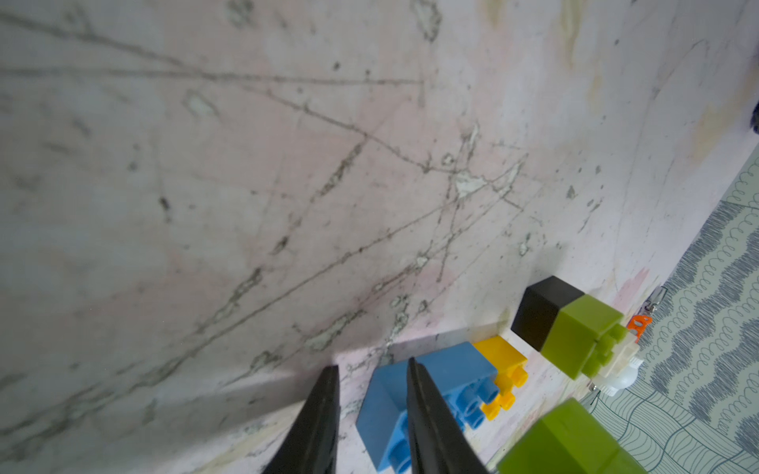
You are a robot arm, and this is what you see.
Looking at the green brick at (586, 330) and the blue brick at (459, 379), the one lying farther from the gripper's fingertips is the green brick.
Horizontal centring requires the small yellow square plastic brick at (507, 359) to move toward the left.
